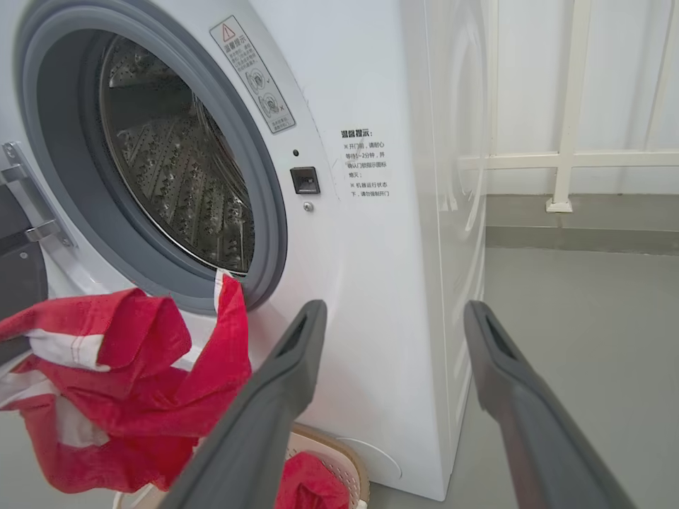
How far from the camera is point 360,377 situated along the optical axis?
367 mm

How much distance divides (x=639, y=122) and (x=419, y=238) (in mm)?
1097

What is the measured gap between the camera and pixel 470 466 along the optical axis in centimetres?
49.3

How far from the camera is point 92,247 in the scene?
0.51m

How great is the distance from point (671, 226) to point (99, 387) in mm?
1245

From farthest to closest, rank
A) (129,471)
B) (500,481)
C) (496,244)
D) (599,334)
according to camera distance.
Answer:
1. (496,244)
2. (599,334)
3. (500,481)
4. (129,471)

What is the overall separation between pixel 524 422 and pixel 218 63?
1.013 feet

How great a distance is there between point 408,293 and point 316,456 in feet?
1.00

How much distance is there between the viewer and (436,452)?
0.38 meters

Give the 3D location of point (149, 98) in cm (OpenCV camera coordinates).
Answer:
(-32.3, -26.6, 65.5)

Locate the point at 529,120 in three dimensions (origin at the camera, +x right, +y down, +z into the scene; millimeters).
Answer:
(586, -417, 1045)

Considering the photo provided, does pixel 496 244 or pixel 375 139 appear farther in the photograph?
pixel 496 244

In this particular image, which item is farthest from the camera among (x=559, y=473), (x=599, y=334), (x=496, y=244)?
(x=496, y=244)

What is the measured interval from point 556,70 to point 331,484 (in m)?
1.17

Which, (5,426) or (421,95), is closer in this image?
(421,95)

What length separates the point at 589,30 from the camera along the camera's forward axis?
885 millimetres

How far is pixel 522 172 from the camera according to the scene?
1.13 meters

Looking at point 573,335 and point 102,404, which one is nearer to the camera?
point 102,404

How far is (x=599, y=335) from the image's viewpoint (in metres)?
0.67

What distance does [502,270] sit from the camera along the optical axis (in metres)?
0.95

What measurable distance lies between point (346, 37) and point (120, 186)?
0.45 metres

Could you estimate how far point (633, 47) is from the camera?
857mm

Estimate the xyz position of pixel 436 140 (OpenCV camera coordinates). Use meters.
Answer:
(0.073, -0.086, 0.263)
